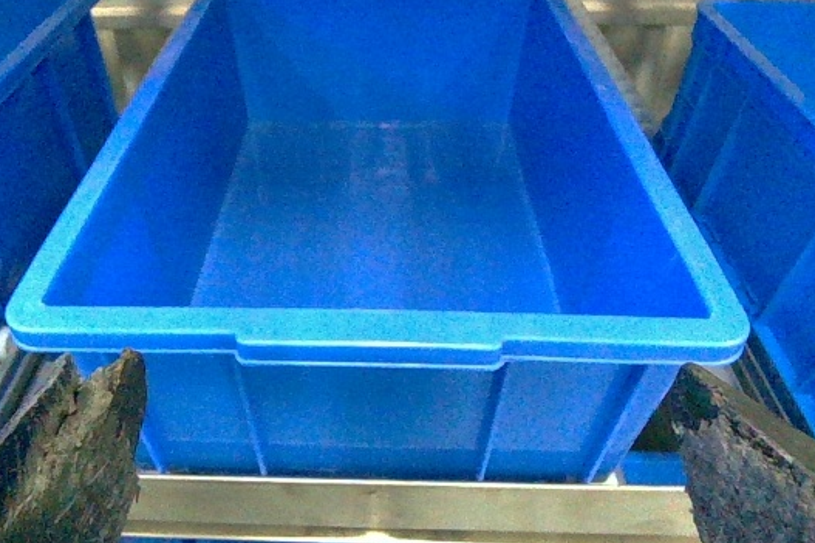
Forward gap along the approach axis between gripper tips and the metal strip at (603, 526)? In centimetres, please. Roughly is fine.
16cm.
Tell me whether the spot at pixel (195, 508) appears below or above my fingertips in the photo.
Below.
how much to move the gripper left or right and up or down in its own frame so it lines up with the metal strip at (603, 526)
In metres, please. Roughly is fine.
Right: 0.14m, down: 0.27m.
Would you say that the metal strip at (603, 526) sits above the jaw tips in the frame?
No.
